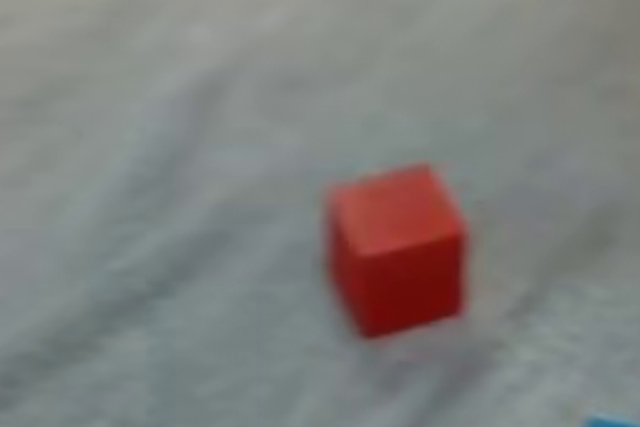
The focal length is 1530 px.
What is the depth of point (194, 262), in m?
0.599
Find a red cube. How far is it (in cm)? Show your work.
Position in the image: (400, 239)
Opposite edges: (379, 177), (418, 325)
Apparent span = √((418 − 379)² + (325 − 177)²) = 153 px
Actual span ≈ 5.6 cm
Distance = focal length × actual span / apparent span = 1530 × 5.6 / 153 = 56.0 cm
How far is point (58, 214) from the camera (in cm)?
61.7
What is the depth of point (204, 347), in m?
0.565
